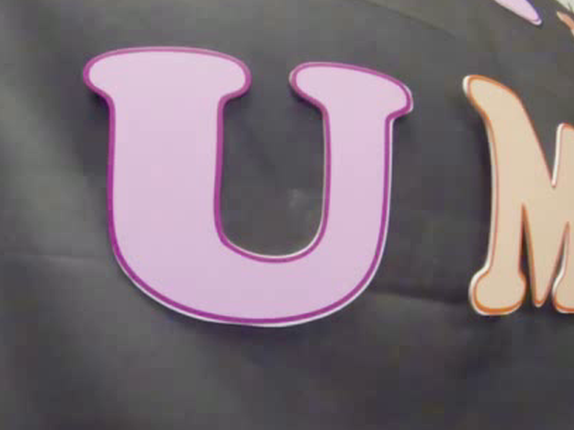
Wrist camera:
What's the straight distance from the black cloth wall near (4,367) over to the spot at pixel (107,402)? 10.5 centimetres
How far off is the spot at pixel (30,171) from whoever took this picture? 37.1 centimetres
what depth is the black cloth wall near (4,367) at 33.4 centimetres
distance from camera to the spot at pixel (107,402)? 36.4 centimetres
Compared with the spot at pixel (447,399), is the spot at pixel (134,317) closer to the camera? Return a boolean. true
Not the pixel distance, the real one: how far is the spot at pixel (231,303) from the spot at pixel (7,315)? 20.6 centimetres
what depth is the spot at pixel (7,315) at 34.4 centimetres
